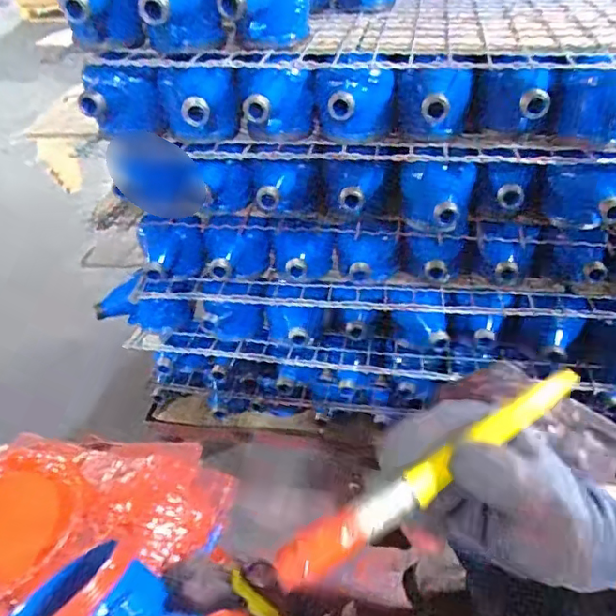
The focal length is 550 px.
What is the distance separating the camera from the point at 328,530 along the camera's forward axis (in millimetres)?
234

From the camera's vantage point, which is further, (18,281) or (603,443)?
(18,281)

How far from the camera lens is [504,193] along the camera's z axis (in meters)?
0.565

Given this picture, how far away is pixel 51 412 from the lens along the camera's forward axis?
124.4 centimetres

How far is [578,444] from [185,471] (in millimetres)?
387

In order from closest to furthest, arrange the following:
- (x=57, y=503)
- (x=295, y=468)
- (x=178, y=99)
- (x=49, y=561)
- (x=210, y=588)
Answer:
1. (x=210, y=588)
2. (x=49, y=561)
3. (x=57, y=503)
4. (x=178, y=99)
5. (x=295, y=468)

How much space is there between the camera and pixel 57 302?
1.281 meters

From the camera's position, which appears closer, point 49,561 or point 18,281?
point 49,561

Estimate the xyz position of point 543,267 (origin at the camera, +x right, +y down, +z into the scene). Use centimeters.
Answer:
(29.8, -5.1, 67.5)

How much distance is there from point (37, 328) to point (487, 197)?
1070 millimetres

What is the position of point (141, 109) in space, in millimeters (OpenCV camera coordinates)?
(-177, -212, 588)

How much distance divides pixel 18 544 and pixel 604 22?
0.747 m

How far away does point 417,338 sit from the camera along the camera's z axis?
73.1cm

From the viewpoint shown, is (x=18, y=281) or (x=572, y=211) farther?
(x=18, y=281)

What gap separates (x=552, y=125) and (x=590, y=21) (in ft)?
0.449

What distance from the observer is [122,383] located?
125.8 cm

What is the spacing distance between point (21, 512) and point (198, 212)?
36.3 cm

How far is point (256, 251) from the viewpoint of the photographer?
70.6 cm

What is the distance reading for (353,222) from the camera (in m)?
0.666

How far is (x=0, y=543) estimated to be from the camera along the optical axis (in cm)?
46.0

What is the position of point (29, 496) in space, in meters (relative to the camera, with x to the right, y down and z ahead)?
(-0.241, 0.164, 0.489)

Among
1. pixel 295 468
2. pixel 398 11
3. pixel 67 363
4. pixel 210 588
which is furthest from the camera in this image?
pixel 67 363

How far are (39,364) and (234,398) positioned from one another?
25.92 inches
